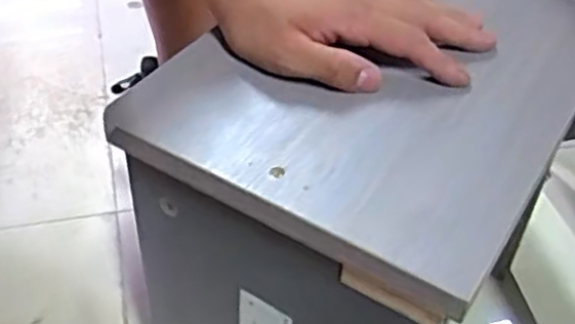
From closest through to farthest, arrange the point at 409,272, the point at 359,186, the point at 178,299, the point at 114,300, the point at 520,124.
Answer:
the point at 409,272 → the point at 359,186 → the point at 520,124 → the point at 178,299 → the point at 114,300

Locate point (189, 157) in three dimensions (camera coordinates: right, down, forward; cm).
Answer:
(-5.2, -0.2, 38.2)

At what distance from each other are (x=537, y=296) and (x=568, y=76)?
0.307m

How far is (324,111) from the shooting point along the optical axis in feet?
1.379

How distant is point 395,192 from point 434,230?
31mm

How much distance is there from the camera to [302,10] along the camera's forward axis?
41.6 cm

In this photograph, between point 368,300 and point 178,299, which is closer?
point 368,300

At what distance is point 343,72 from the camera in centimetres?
41.9

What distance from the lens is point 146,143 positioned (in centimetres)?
39.2

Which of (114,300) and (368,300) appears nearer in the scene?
(368,300)

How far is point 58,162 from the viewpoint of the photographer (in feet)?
2.597

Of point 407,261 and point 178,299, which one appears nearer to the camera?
point 407,261

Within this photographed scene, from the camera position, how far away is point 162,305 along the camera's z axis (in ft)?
1.718

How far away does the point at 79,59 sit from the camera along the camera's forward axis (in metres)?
0.944

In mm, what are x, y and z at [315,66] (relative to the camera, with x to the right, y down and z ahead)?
(17, -57, 422)

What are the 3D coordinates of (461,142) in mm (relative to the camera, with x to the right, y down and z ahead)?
(103, -12, 421)

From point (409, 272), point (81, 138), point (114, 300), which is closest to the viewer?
point (409, 272)

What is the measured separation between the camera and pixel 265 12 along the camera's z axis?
42.3 cm

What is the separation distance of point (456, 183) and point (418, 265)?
0.241 feet

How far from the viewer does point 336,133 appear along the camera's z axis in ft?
1.338

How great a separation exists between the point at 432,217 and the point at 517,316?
353 millimetres

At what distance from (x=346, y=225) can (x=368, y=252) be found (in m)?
0.019

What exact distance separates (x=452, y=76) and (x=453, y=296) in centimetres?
16.0
